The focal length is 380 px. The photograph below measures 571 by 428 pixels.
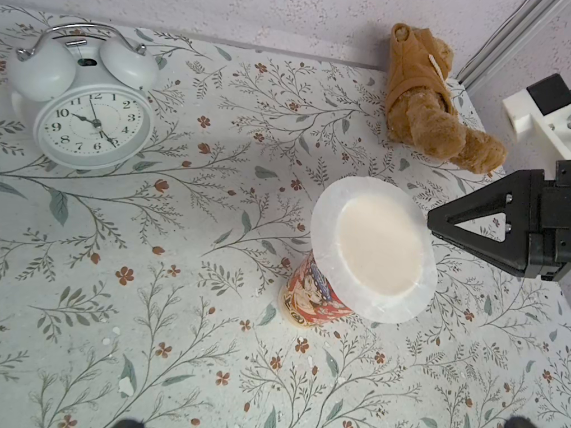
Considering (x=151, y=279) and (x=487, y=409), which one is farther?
(x=487, y=409)

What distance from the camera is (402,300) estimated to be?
0.936ft

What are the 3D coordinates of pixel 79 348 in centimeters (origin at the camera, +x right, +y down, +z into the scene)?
(-17.6, 11.0, 35.0)

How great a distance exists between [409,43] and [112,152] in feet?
1.540

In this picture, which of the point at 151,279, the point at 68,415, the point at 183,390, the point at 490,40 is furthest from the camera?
the point at 490,40

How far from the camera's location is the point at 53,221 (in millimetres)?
389

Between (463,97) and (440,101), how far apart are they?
0.276 meters

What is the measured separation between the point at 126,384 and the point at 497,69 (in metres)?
0.859

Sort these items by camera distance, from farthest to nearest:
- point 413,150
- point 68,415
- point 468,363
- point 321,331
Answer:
point 413,150 → point 468,363 → point 321,331 → point 68,415

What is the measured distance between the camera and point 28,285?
0.360m

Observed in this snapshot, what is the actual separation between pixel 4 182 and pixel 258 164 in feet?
0.836

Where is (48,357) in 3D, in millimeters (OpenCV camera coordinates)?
(-196, 114, 341)

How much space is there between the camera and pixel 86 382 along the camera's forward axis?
0.341 metres

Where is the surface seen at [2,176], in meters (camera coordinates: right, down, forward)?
(-0.264, -0.032, 0.394)

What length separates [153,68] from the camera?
361 mm

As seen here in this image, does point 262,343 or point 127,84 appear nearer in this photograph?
point 127,84

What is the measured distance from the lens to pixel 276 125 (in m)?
0.539

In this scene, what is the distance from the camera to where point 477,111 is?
0.826 metres

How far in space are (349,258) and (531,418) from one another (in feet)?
1.383

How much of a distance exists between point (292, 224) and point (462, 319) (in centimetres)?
27.7

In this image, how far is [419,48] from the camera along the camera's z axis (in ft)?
2.010

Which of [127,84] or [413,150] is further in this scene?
[413,150]

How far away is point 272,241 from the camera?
0.459m
